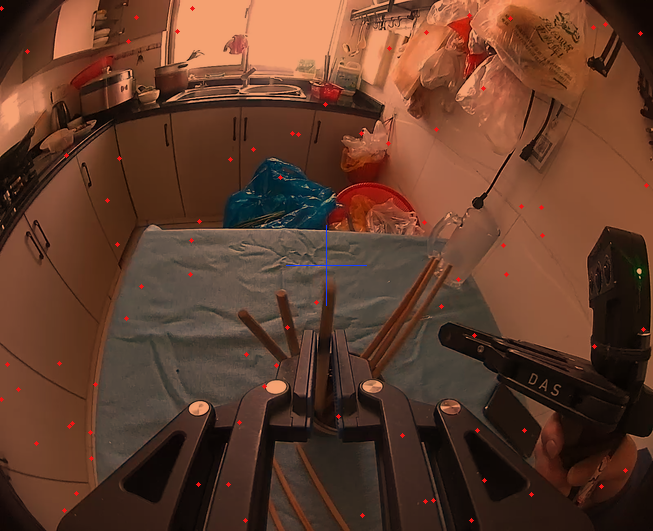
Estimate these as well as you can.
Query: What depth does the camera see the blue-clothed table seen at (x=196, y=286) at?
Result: 0.359 metres or so.
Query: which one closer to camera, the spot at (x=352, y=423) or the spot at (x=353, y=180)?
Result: Looks like the spot at (x=352, y=423).
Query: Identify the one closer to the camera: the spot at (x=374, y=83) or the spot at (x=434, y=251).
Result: The spot at (x=434, y=251), it seems.
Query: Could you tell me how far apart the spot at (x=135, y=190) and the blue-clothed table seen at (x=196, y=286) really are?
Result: Best guess: 1.321 metres.
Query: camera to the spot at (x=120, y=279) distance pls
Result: Close to 1.078 metres.
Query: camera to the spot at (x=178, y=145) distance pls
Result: It's 1.016 metres away.
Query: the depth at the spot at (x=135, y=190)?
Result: 1.133 metres.
